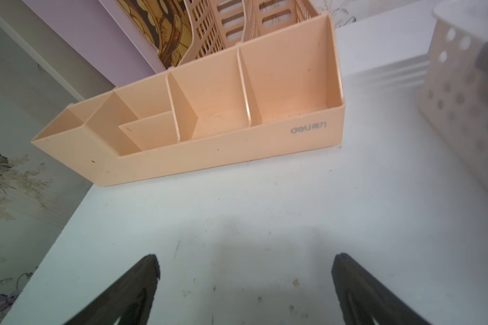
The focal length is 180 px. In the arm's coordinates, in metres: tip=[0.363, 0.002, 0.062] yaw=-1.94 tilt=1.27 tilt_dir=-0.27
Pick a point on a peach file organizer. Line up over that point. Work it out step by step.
Peach file organizer: at (228, 102)
Spot straight below the gripper: (268, 287)
Offset right in the picture ≈ -0.022 m
Offset up in the picture ≈ 0.167 m
Picture right, in the arm's axes = (cos(yaw), sin(yaw)) = (cos(-1.94), sin(-1.94)) = (-0.361, -0.933)
Picture up, in the arm's axes = (-sin(yaw), cos(yaw)) = (0.933, -0.361)
Move = offset right * picture right + offset up * picture up = -0.022 * (-0.361, -0.933) + 0.167 * (0.933, -0.361) = (0.164, -0.040) m
Target = tip + move = (0.363, 0.002) + (0.164, -0.040) = (0.527, -0.038) m
Length of the move = sqrt(0.164^2 + (-0.040)^2) = 0.169 m
Lined up before moving (within 0.02 m)? 0.169 >= 0.02, so no
